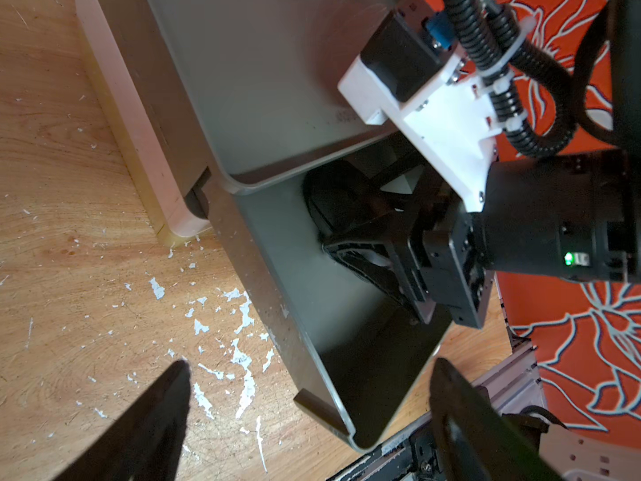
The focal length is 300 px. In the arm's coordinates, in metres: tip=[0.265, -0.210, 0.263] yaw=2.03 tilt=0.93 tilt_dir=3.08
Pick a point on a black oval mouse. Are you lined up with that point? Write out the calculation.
Black oval mouse: pixel (324, 201)
Where the gripper would land, going straight down: (169, 329)
Gap right in the picture ≈ 0.068 m
Gap up in the picture ≈ 0.089 m
Picture right, in the arm's axes = (cos(yaw), sin(yaw)) = (cos(2.03), sin(2.03)) = (-0.443, 0.896)
Picture up, in the arm's axes = (-sin(yaw), cos(yaw)) = (-0.896, -0.443)
Move = gap right · picture right + gap up · picture up = 0.068 · (-0.443, 0.896) + 0.089 · (-0.896, -0.443) = (-0.110, 0.022) m
New position = tip + move = (0.265, -0.210) + (-0.110, 0.022) = (0.155, -0.188) m
Length of the move = √((-0.110)² + 0.022²) = 0.112 m
Lined up (within 0.02 m)? 0.112 ≥ 0.02, so no
